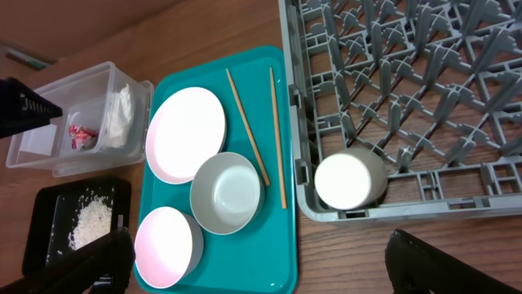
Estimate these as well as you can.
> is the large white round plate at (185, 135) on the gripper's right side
nope
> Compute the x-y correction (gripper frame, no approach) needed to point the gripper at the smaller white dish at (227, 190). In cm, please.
left: 5.4 cm, then down: 17.7 cm
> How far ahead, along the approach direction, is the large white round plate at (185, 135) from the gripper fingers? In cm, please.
39.8 cm
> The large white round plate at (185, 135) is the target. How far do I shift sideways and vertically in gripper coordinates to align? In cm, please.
left: 14.3 cm, then down: 12.1 cm
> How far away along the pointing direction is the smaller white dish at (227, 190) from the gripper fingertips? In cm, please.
29.4 cm
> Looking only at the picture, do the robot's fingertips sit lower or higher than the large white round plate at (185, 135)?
lower
